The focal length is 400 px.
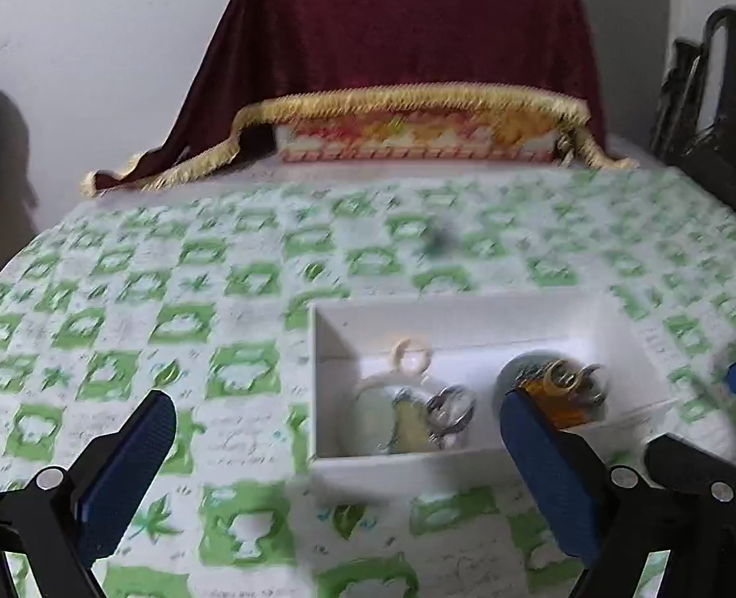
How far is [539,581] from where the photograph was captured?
0.445ft

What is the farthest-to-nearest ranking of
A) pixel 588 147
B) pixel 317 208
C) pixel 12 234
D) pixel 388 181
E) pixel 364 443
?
pixel 12 234 → pixel 588 147 → pixel 388 181 → pixel 317 208 → pixel 364 443

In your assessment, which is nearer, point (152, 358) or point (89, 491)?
point (89, 491)

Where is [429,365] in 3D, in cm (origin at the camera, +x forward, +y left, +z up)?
(23.6, -3.7, -4.0)

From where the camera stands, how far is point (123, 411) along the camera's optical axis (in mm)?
197

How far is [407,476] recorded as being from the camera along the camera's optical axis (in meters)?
0.155

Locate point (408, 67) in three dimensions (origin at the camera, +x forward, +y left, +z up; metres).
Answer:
(0.439, -0.055, 0.284)

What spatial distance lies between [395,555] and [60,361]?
249 millimetres

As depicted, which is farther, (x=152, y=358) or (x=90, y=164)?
(x=90, y=164)

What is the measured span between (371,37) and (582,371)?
1.398ft

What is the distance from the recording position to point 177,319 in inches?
10.32

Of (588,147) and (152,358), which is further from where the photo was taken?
(588,147)

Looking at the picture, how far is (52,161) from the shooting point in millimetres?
663

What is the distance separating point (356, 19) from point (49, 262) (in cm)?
44.0

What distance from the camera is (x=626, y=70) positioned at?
0.643 meters

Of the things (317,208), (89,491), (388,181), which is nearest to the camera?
(89,491)

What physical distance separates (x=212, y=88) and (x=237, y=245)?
24.3 cm

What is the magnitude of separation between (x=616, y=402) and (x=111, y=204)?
1.850 ft

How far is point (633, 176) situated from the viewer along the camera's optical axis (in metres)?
0.495

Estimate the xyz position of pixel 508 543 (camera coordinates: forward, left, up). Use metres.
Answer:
(0.153, -0.066, -0.112)

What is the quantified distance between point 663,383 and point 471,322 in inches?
4.73

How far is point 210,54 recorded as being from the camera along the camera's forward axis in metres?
0.401

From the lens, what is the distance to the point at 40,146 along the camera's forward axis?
0.634m
